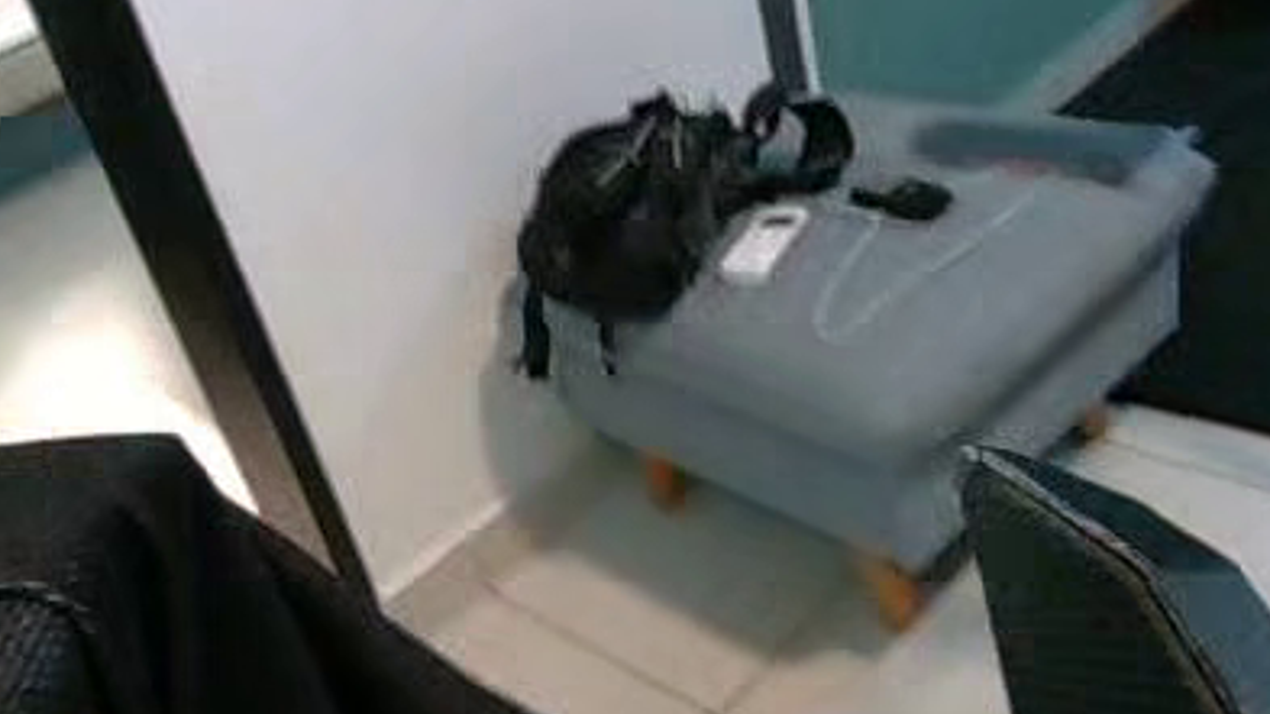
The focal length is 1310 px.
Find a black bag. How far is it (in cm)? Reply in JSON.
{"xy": [647, 192], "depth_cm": 115.3}
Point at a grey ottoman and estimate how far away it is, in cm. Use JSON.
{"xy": [887, 327], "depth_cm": 103.6}
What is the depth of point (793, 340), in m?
1.06
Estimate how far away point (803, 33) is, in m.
1.48
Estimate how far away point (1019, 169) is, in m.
1.16
